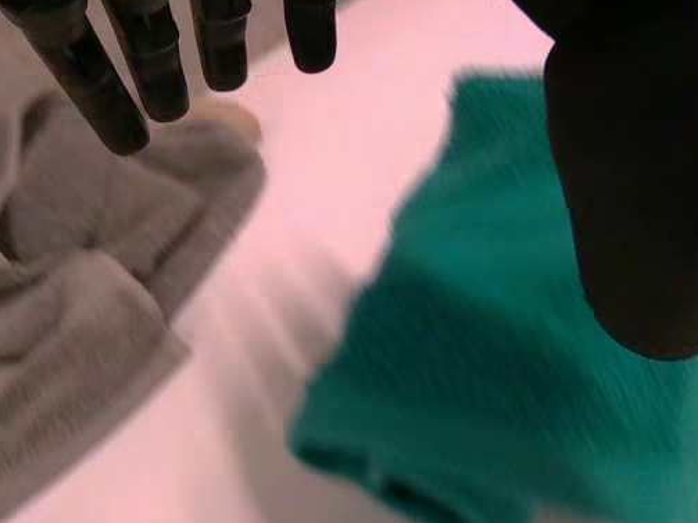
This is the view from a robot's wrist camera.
Which one is deeper in the image, pixel <274, 4> or pixel <79, 239>?
Pixel <274, 4>
Pixel <349, 286> and pixel <183, 151>: which is further from the camera?
Pixel <183, 151>
Would pixel <221, 175> be farther from the viewpoint than pixel <56, 151>? Yes or no?
Yes
Work out how far pixel <349, 286> is from pixel <221, 175>.
About 6.3 inches
How far is pixel <32, 224> from me, looking through this camera?
About 13.0 inches
Find the distance between pixel <183, 151> and pixel <79, 239>.
About 4.1 inches
I want to know how far pixel <56, 151> is from pixel <274, 4>.
About 15.6 inches
